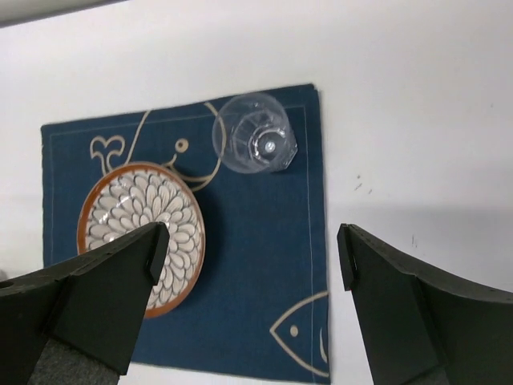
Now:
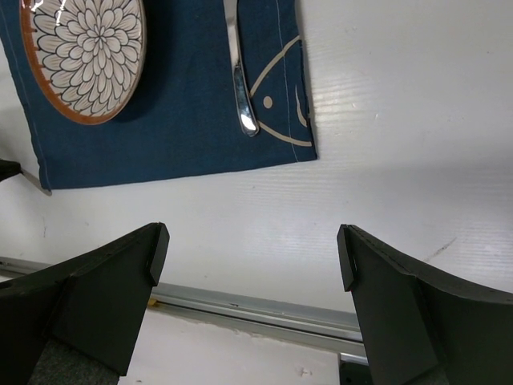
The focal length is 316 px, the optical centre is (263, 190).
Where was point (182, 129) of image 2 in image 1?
[212, 331]
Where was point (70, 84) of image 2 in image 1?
hidden
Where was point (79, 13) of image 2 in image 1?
[135, 214]
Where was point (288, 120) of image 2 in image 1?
[311, 352]
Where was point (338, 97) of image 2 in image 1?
[352, 342]
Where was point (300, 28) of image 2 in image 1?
[328, 285]
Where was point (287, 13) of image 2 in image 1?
[319, 272]
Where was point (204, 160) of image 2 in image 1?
[228, 363]
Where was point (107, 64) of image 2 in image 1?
hidden
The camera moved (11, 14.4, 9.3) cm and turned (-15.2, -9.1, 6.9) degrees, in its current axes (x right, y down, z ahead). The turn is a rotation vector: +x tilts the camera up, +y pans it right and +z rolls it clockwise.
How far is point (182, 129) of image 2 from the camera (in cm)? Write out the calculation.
Same point in image 1: (212, 331)
Lens distortion: small
With the camera's turn undone = (212, 331) rotated by (15.2, 9.1, -6.9) degrees = (276, 240)
Shift in y = 240 - 129 = 111 px
Pixels from centre = 240 - 190 = 50 px
Depth = (focal length · move down - pixels from centre · move ahead) / shift = (316 · 14.4 - 50 · 9.3) / 111 = (4550.4 - 465) / 111 = 4085.4 / 111 = 36.8 cm
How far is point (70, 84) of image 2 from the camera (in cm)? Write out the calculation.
Same point in image 1: hidden, so can't triangulate
Depth by eye ≈ 40.4 cm
